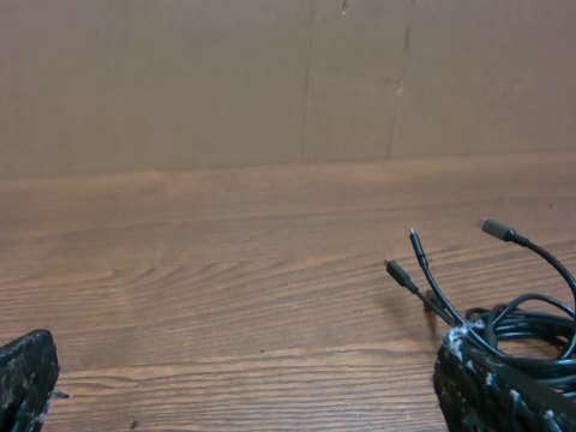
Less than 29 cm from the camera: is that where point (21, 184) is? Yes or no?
no
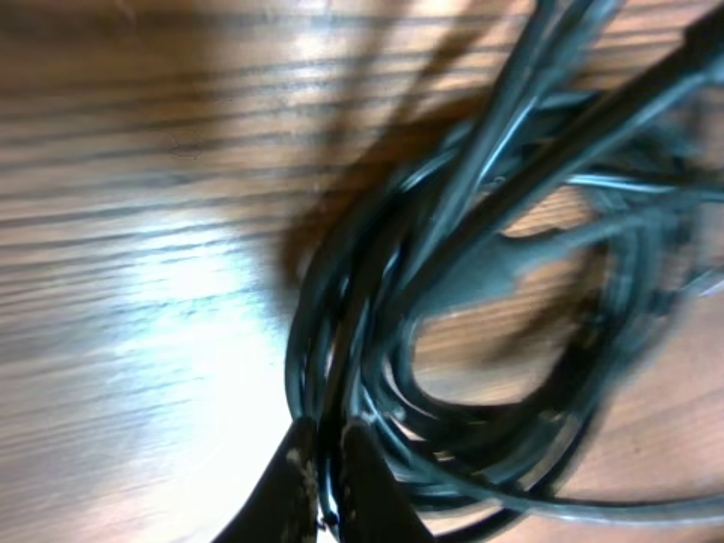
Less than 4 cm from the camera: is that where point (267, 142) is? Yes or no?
no
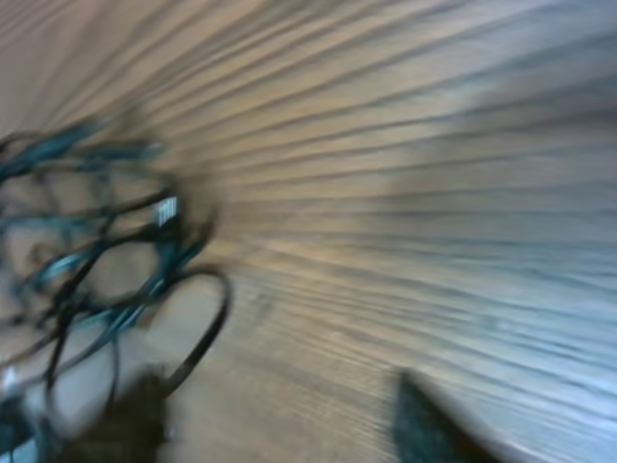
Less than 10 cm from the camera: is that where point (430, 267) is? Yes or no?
no
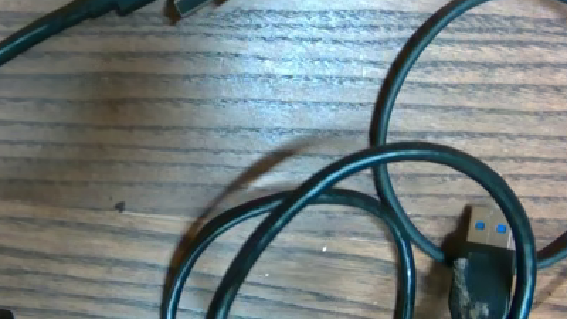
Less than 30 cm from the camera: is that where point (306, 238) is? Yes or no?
yes
